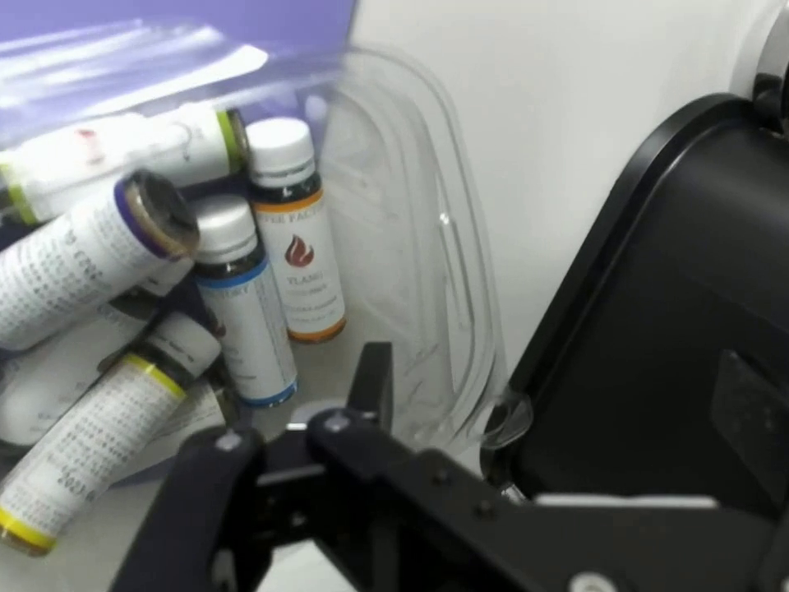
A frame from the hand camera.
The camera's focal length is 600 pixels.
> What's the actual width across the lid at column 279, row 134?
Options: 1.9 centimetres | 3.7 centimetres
1.9 centimetres
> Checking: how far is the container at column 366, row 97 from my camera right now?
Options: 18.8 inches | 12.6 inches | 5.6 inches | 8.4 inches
8.4 inches
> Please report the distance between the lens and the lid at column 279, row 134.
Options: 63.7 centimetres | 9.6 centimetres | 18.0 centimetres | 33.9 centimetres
18.0 centimetres
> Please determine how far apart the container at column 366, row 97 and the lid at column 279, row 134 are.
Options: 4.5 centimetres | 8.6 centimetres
4.5 centimetres
